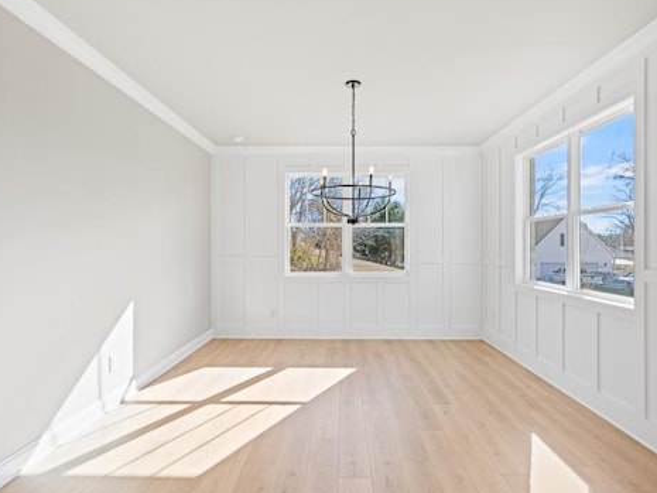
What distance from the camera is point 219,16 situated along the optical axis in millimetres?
2641

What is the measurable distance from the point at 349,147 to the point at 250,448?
420 centimetres

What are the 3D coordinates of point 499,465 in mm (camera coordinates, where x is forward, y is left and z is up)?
(2434, -961, -1229)

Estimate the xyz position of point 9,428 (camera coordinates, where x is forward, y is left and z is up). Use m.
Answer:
(2.36, 1.67, -0.96)

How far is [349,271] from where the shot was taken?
6.05m

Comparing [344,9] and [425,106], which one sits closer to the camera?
[344,9]

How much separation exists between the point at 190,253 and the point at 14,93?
9.49 feet

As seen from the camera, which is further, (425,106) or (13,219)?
(425,106)

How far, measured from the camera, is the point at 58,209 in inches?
110

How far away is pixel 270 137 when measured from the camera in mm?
5491

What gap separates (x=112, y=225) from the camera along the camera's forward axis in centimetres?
344

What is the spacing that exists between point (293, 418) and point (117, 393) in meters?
1.43

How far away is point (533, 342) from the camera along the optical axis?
435 cm

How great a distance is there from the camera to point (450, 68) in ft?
10.9

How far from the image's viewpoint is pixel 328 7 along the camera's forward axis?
8.32ft

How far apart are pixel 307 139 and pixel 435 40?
9.24 ft

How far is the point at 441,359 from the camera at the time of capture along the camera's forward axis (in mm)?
4827

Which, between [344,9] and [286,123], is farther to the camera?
[286,123]

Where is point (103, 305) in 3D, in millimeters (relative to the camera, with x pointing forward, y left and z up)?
(3311, 1646, -438)

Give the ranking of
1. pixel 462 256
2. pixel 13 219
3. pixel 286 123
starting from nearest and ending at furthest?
1. pixel 13 219
2. pixel 286 123
3. pixel 462 256

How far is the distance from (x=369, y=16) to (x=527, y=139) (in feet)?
8.61

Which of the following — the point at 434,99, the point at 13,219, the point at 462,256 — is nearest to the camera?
the point at 13,219

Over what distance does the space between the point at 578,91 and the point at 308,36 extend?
7.37ft
